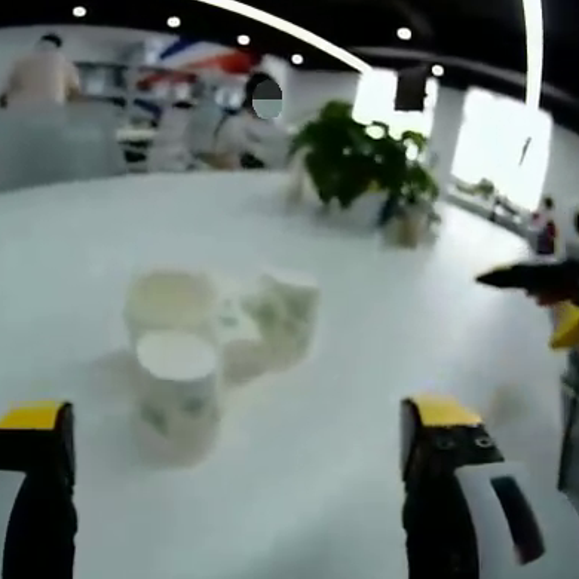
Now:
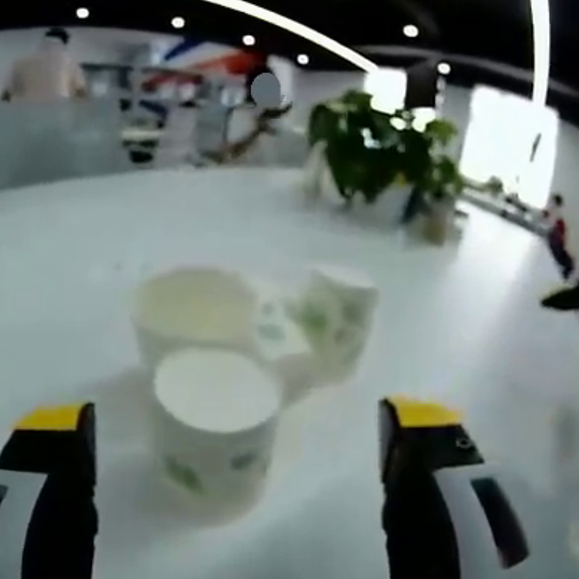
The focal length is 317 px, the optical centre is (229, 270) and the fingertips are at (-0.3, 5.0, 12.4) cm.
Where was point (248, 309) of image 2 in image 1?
[212, 303]
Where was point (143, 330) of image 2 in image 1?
[131, 319]
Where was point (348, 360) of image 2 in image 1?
[297, 348]
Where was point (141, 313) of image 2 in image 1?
[130, 306]
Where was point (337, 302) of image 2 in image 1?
[281, 298]
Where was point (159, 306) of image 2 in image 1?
[143, 302]
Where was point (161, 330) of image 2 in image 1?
[144, 319]
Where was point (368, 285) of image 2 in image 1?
[311, 285]
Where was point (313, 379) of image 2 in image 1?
[265, 361]
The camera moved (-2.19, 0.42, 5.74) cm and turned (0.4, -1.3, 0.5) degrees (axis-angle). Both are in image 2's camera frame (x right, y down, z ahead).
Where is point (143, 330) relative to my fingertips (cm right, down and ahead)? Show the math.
Match in image 1: (131, 319)
Lens distortion: small
With the camera's turn undone = (131, 319) rotated by (-0.4, 1.3, -0.5) degrees = (139, 322)
Parallax in y = 322 - 330 = -8 px, too small to triangulate
Estimated depth ~ 17.7 cm
Right of the camera ~ -5.0 cm
Down from the camera ~ 3.5 cm
Offset = (right, down, depth) - fingertips = (-5.0, 3.5, 17.7) - (-0.3, 5.0, 12.4) = (-4.7, -1.5, 5.3) cm
Is that point where the fingertips would close? no
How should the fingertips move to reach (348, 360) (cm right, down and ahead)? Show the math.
Match in image 1: (297, 348)
Lens distortion: too large to triangulate
Estimated depth ~ 23.6 cm
Right of the camera ~ 9.5 cm
Down from the camera ~ 7.2 cm
Offset = (right, down, depth) - fingertips = (9.5, 7.2, 23.6) - (-0.3, 5.0, 12.4) = (9.8, 2.2, 11.2) cm
Is that point where the fingertips would close? no
